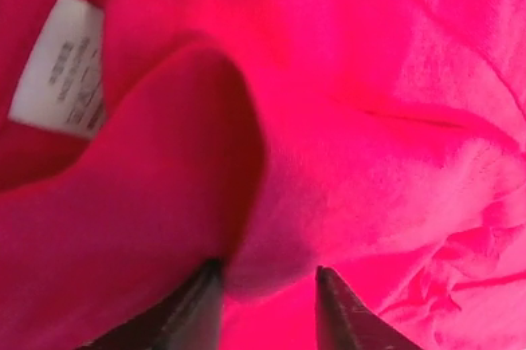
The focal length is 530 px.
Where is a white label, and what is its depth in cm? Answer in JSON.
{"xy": [59, 93], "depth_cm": 9.9}
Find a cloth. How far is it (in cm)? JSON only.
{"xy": [442, 95], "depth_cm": 16.3}
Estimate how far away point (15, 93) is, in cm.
9.3
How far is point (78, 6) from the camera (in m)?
0.092
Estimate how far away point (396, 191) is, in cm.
14.9
